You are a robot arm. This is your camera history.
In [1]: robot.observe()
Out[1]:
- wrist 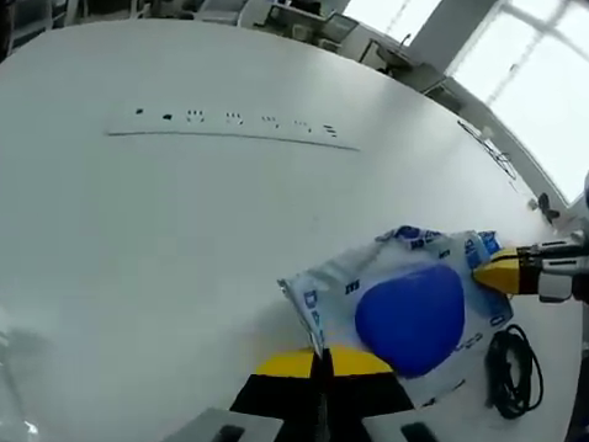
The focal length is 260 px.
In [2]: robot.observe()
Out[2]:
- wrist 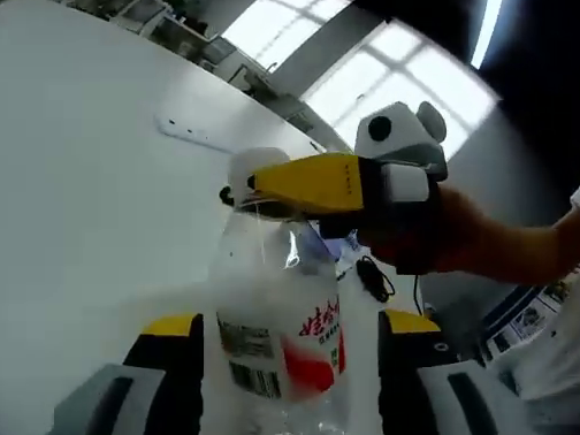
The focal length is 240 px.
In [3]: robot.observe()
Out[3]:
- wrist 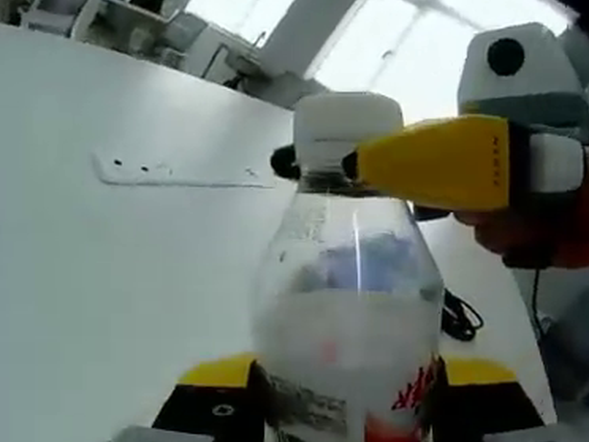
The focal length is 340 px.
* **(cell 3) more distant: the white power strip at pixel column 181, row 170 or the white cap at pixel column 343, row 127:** the white power strip
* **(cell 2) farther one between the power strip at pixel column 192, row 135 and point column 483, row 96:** point column 483, row 96
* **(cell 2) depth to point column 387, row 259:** 19.7 centimetres
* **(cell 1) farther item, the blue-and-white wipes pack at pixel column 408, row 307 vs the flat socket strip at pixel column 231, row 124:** the flat socket strip
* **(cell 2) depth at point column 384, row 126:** 17.8 centimetres
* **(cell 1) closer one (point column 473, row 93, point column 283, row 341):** point column 283, row 341
